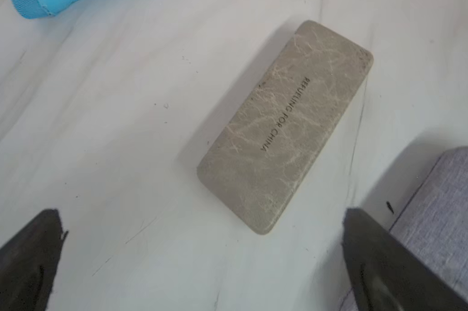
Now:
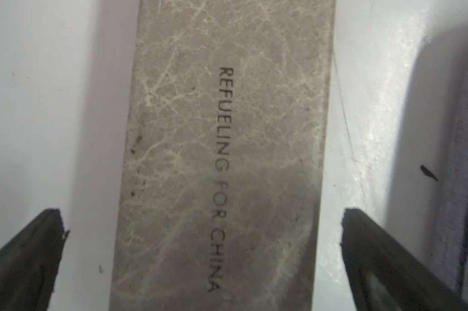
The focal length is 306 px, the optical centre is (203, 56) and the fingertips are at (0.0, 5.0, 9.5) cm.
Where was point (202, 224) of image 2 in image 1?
[270, 124]
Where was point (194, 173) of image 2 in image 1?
[277, 105]
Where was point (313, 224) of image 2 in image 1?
[314, 152]
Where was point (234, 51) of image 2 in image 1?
[313, 75]
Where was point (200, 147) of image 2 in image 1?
[284, 98]
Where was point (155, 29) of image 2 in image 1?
[287, 53]
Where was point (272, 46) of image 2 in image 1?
[328, 81]
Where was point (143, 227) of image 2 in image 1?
[249, 111]
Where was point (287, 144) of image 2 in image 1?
[318, 117]
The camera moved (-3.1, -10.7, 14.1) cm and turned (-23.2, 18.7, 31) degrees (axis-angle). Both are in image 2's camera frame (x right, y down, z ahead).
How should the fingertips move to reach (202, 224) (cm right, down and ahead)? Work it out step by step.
Match in image 1: (270, 124)
Lens distortion: small
Without the rotation = (270, 124) rotated by (23.2, -18.7, -31) degrees = (164, -14)
Disparity in y = -14 - 224 = -238 px
Pixels from centre = -14 - 56 = -70 px
Depth = (focal length · move down - pixels from centre · move ahead) / disparity = (306 · (-10.7) - (-70) · 14.1) / (-238) = (-3274.2 - (-987)) / (-238) = -2287.2 / (-238) = 9.6 cm
Right of the camera ≈ 0.0 cm
Down from the camera ≈ 5.0 cm
Offset = (right, down, depth) - fingertips = (0.0, 5.0, 9.6) - (0.0, 5.0, 9.5) = (0.0, 0.0, 0.1) cm
Is that point where the fingertips would close? yes
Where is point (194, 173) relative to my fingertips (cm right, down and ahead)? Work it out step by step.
Match in image 1: (277, 105)
Lens distortion: small
Without the rotation = (277, 105) rotated by (23.2, -18.7, -31) degrees = (161, -34)
Disparity in y = -34 - 173 = -207 px
Pixels from centre = -34 - 56 = -90 px
Depth = (focal length · move down - pixels from centre · move ahead) / disparity = (306 · (-10.7) - (-90) · 14.1) / (-207) = (-3274.2 - (-1269)) / (-207) = -2005.2 / (-207) = 9.7 cm
Right of the camera ≈ -0.3 cm
Down from the camera ≈ 3.5 cm
Offset = (right, down, depth) - fingertips = (-0.3, 3.5, 9.7) - (0.0, 5.0, 9.5) = (-0.3, -1.5, 0.2) cm
Is that point where the fingertips would close? maybe
